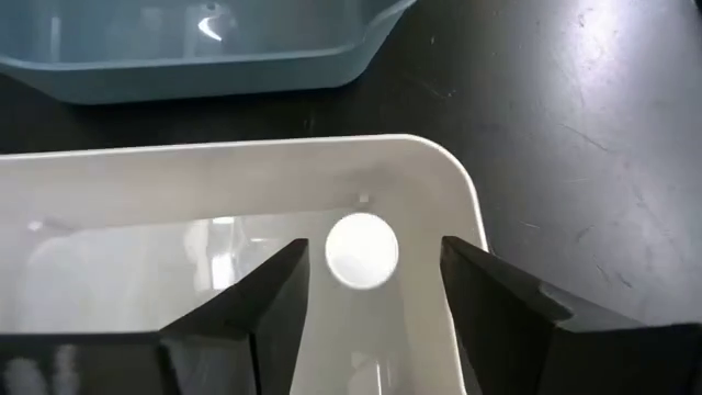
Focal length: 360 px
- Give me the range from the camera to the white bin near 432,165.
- Looks like 127 millimetres.
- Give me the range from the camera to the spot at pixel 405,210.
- Looks like 157 millimetres.
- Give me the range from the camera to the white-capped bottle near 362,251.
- Looks like 126 millimetres.
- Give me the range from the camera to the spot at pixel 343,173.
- Looks like 144 millimetres.
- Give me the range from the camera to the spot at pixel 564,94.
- Looks like 235 millimetres.
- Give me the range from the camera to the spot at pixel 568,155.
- Looks like 224 millimetres.
